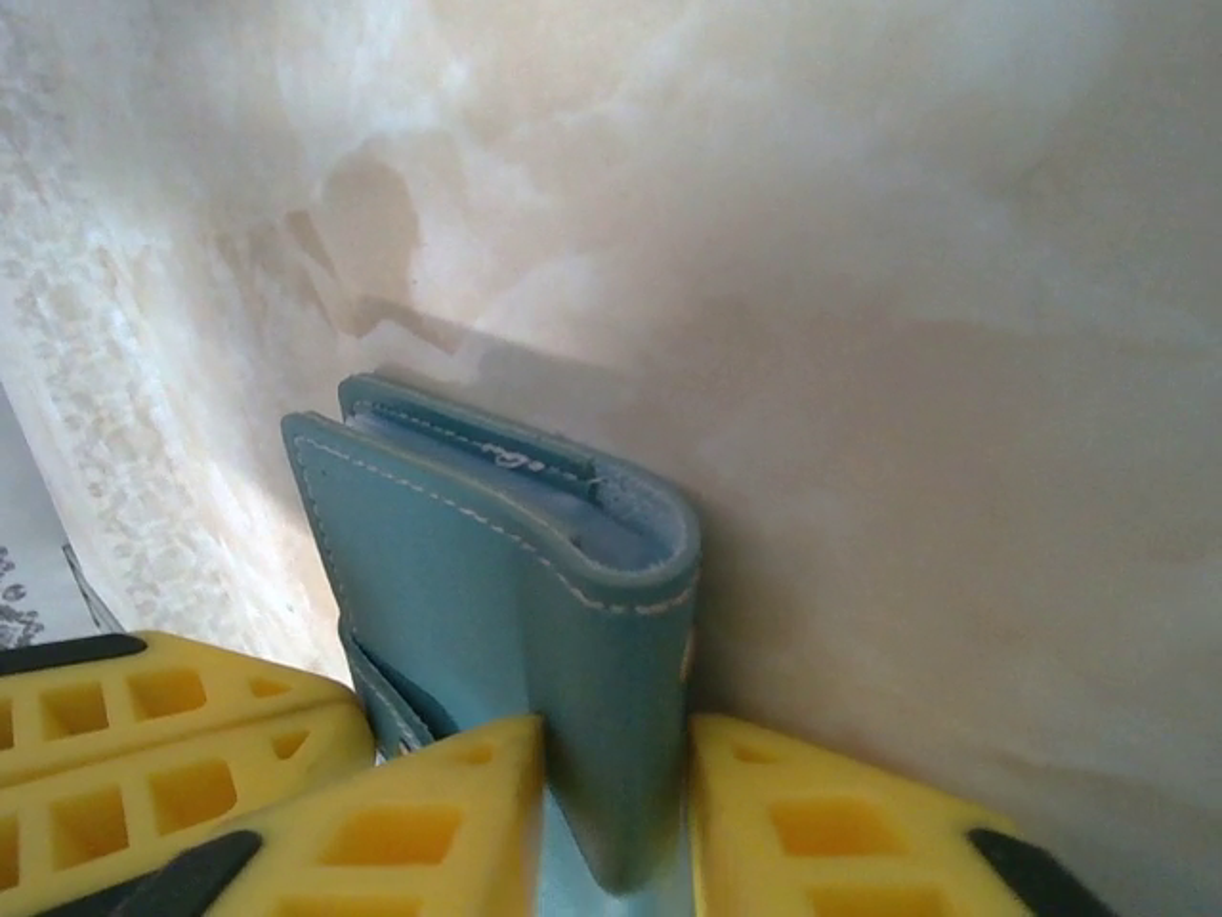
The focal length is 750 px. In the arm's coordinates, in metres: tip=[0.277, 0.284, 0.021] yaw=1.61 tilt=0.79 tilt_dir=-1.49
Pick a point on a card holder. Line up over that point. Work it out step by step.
Card holder: pixel (516, 568)
Spot straight below the gripper: (616, 750)
Error right in the picture ≈ -0.006 m
Error up in the picture ≈ 0.028 m
Picture right, in the arm's axes = (cos(yaw), sin(yaw)) = (cos(1.61), sin(1.61)) = (-0.039, 0.999)
Picture up, in the arm's axes = (-sin(yaw), cos(yaw)) = (-0.999, -0.039)
Move = error right × picture right + error up × picture up = -0.006 × (-0.039, 0.999) + 0.028 × (-0.999, -0.039) = (-0.028, -0.007) m
New position = tip + move = (0.277, 0.284) + (-0.028, -0.007) = (0.249, 0.277) m
Length of the move = √((-0.028)² + (-0.007)²) = 0.029 m
Lined up to begin with (within 0.02 m)? 0.029 ≥ 0.02, so no
